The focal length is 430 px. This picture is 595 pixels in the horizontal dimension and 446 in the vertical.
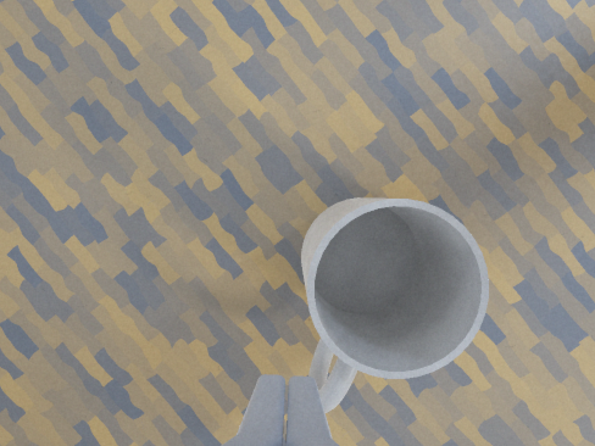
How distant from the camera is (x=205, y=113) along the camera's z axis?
256 mm

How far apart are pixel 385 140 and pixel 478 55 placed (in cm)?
7.4

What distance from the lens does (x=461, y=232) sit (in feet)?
0.570

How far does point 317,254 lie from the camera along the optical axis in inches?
6.82

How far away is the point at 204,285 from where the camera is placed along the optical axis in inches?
10.35

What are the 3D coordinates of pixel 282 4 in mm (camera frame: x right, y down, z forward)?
(-9, -129, 253)

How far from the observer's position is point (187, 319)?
264 millimetres

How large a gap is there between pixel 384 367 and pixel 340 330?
3.5 centimetres

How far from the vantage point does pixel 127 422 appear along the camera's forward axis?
0.877 ft

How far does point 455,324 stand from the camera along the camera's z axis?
0.189 meters

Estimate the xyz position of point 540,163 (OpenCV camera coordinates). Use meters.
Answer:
(0.145, -0.035, 0.262)

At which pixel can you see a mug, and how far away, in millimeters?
(389, 290), 261 millimeters

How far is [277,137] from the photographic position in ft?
0.847

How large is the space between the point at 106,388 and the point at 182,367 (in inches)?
1.90
